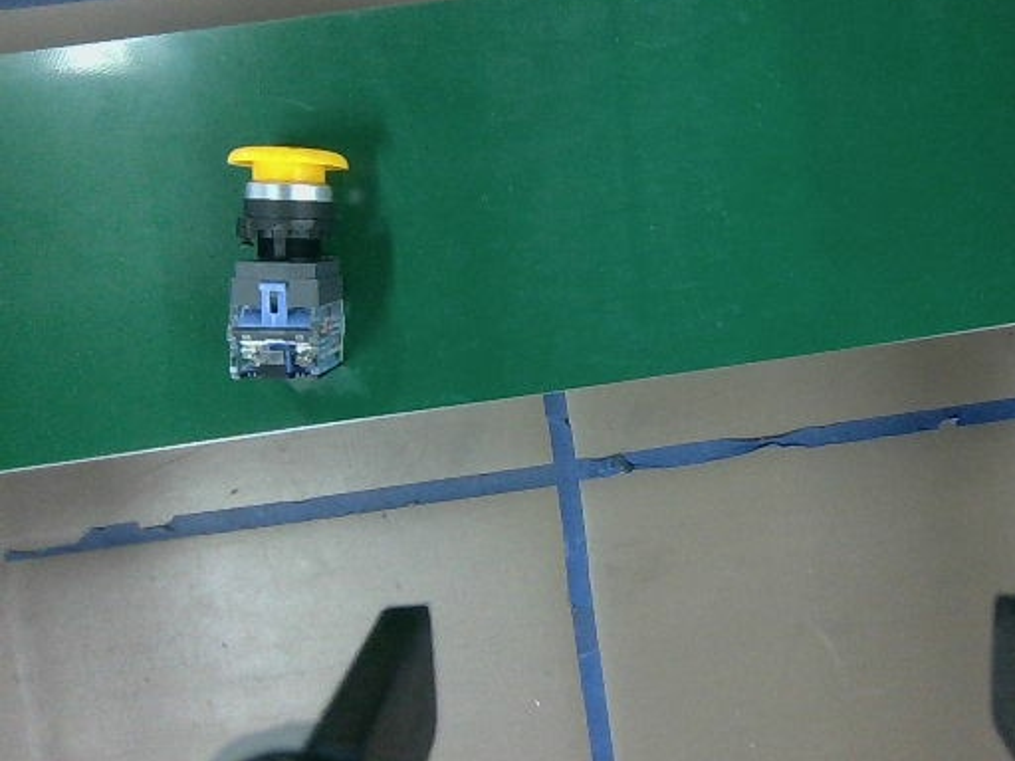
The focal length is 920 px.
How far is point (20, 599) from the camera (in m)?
0.41
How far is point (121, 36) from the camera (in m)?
0.40
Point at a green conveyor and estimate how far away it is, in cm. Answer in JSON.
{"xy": [619, 179], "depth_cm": 34.7}
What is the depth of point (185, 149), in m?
0.34
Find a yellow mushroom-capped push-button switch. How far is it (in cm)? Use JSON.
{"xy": [274, 163], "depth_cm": 32.3}
